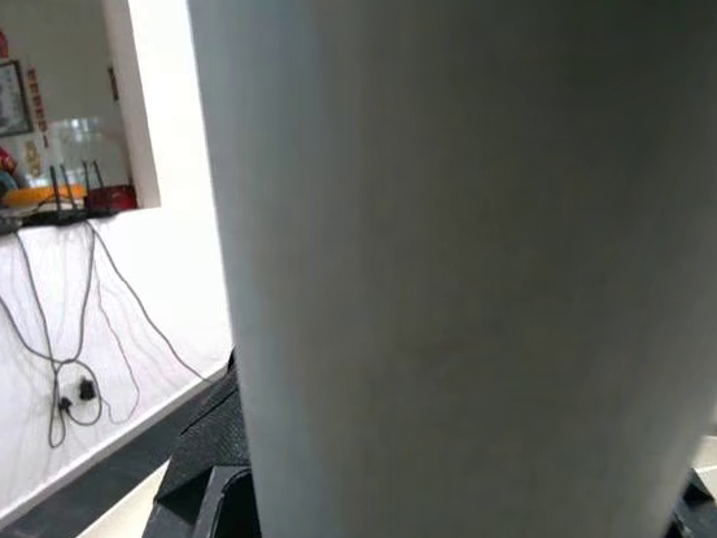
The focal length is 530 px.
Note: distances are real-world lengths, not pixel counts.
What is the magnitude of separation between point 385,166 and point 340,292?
1.3cm

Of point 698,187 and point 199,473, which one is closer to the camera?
point 698,187

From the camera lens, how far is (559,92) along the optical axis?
0.150 ft

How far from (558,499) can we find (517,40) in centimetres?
4.7

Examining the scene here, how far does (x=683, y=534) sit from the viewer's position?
0.213 feet

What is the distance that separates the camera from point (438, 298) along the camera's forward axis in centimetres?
5.0

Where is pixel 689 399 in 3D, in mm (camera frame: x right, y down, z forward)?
(35, 14, 56)

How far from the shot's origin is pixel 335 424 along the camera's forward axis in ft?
0.183

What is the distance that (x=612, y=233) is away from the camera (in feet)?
0.160

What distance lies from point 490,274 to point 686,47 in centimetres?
2.6

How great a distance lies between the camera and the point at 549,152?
4.7 centimetres

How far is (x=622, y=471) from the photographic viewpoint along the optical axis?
5.6 centimetres

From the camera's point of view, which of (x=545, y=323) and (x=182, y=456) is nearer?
(x=545, y=323)

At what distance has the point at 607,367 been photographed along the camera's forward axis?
52 mm

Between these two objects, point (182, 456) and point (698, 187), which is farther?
point (182, 456)

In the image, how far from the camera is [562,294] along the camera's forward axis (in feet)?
0.164

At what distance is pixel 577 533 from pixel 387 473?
23 millimetres

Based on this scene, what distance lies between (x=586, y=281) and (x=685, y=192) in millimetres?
12

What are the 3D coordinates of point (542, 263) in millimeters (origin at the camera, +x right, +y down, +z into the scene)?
(17, 0, 49)

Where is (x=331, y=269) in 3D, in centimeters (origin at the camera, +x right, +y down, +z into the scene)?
(-0.3, 0.0, 5.2)

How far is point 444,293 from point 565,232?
1.3cm
